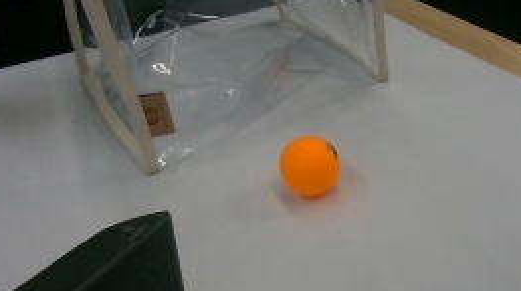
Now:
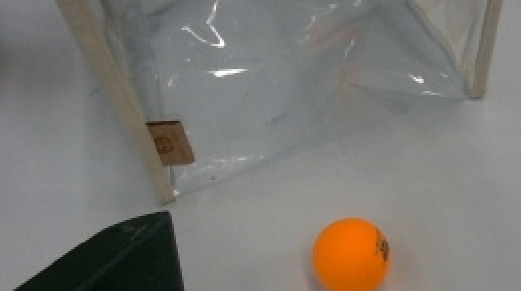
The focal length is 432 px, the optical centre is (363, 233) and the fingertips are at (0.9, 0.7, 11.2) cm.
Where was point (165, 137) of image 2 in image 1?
[152, 108]
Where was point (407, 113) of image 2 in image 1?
[333, 94]
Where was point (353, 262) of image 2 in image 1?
[312, 159]
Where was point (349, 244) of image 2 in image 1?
[307, 150]
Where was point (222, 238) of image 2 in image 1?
[205, 186]
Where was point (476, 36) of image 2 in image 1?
[372, 42]
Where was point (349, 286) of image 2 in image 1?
[312, 179]
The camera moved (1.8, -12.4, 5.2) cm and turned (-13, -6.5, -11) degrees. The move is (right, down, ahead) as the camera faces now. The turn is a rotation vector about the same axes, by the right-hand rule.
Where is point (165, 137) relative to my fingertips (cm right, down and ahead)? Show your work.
Same point in image 1: (152, 108)
Lens distortion: small
With the camera's turn undone = (152, 108) rotated by (13, 6.5, 11) degrees = (229, -36)
Disparity in y = -36 - 137 = -173 px
Pixels from centre = -36 - 233 = -269 px
Depth = (focal length × move down - pixels from centre × move ahead) / disparity = (432 × (-12.4) - (-269) × 5.2) / (-173) = (-5356.8 - (-1398.8)) / (-173) = -3958 / (-173) = 22.9 cm
Right of the camera = (x - centre x) × depth / focal length = (165 - 363) × 22.9 / 432 = -10.5 cm
Down from the camera = (y - centre y) × depth / focal length = (137 - 233) × 22.9 / 432 = -5.1 cm
Offset = (right, down, depth) - fingertips = (-10.5, -5.1, 22.9) - (0.9, 0.7, 11.2) = (-11.4, -5.8, 11.7) cm
Between the fingers? no
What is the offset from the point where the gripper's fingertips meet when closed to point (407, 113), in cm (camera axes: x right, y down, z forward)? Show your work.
Same point in image 1: (333, 94)
Lens distortion: small
With the camera's turn undone = (333, 94) rotated by (13, 6.5, 11) degrees = (422, -24)
Disparity in y = -24 - 113 = -137 px
Pixels from centre = -24 - 233 = -257 px
Depth = (focal length × move down - pixels from centre × move ahead) / disparity = (432 × (-12.4) - (-257) × 5.2) / (-137) = (-5356.8 - (-1336.4)) / (-137) = -4020.4 / (-137) = 29.3 cm
Right of the camera = (x - centre x) × depth / focal length = (407 - 363) × 29.3 / 432 = 3.0 cm
Down from the camera = (y - centre y) × depth / focal length = (113 - 233) × 29.3 / 432 = -8.1 cm
Offset = (right, down, depth) - fingertips = (3.0, -8.1, 29.3) - (0.9, 0.7, 11.2) = (2.1, -8.8, 18.1) cm
Between the fingers? no
